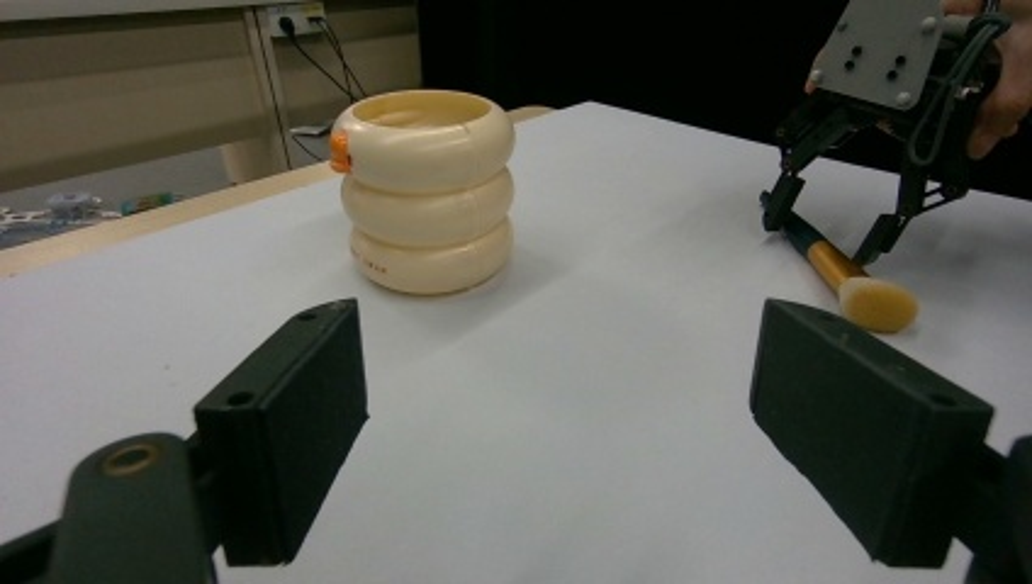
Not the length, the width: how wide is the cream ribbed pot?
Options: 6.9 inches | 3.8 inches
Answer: 3.8 inches
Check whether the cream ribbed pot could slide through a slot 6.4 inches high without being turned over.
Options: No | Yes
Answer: Yes
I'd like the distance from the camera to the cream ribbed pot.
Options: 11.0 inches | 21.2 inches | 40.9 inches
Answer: 11.0 inches
